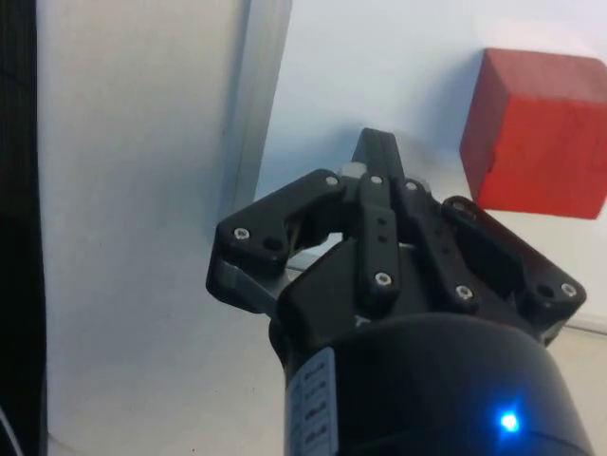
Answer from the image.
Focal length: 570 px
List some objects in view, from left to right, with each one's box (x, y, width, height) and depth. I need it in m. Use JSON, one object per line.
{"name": "white board", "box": [257, 0, 350, 326], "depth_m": 0.258}
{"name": "red block", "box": [460, 48, 147, 170], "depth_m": 0.214}

